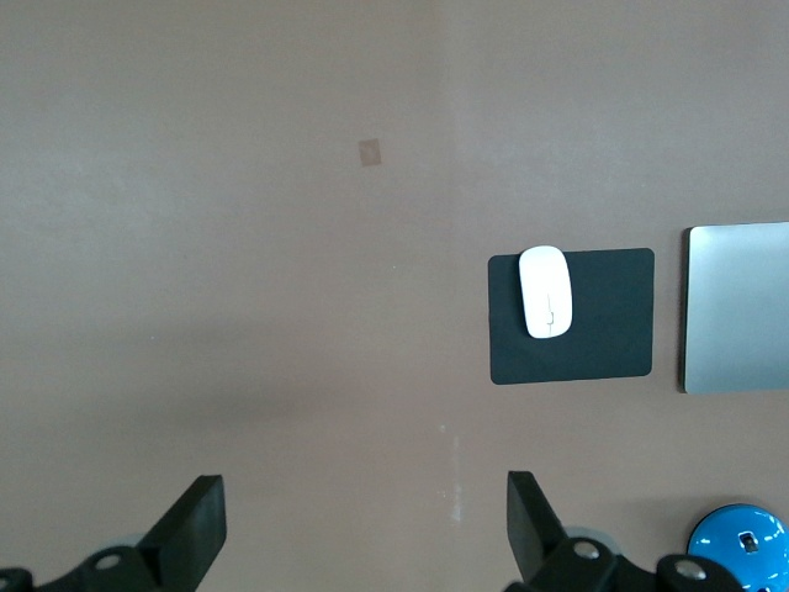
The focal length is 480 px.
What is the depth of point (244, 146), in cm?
55.3
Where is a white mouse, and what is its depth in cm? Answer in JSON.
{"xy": [546, 290], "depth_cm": 57.2}
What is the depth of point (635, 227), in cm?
57.9
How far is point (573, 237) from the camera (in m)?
0.580
